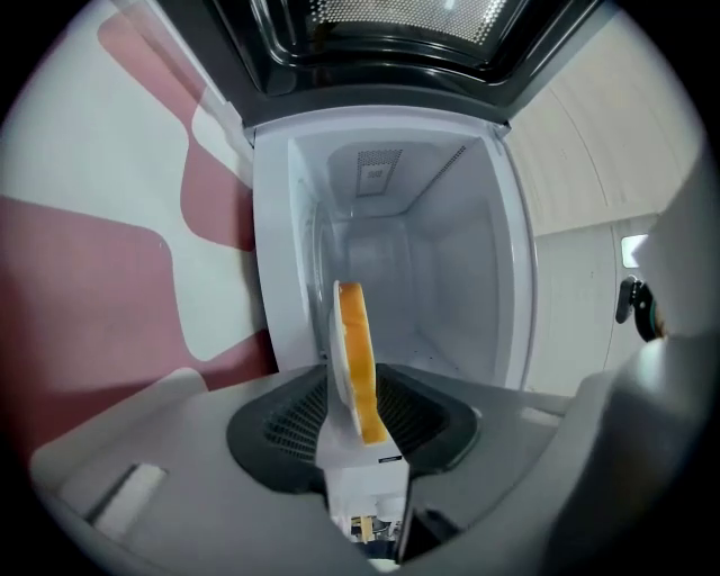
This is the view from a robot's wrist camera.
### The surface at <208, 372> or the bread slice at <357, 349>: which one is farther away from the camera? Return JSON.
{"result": "bread slice at <357, 349>"}

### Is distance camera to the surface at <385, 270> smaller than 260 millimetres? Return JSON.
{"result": false}

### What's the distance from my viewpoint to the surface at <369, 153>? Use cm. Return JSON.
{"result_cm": 16.6}

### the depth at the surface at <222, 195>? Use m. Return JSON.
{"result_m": 0.096}

